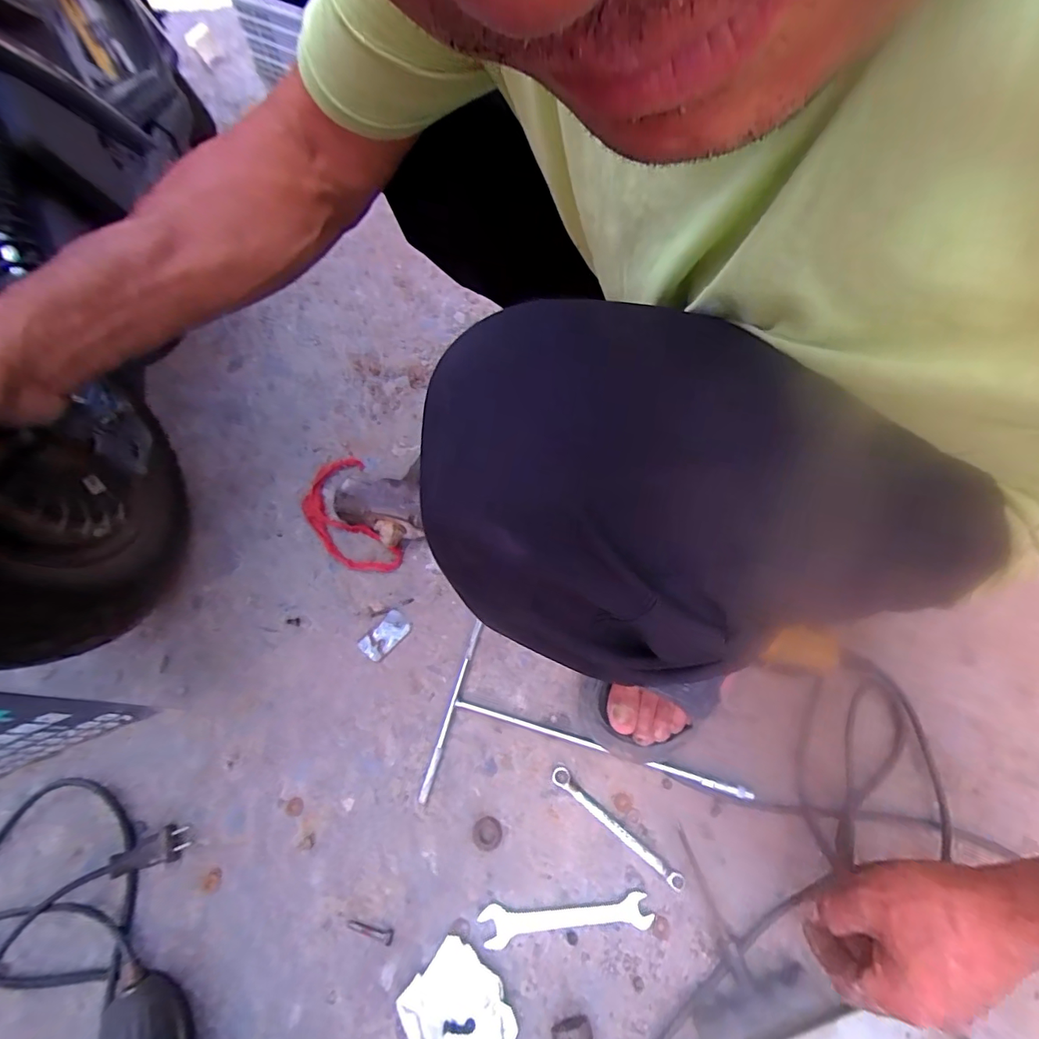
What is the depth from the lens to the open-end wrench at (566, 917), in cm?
40.7
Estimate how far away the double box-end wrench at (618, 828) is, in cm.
44.0
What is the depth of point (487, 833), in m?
0.440
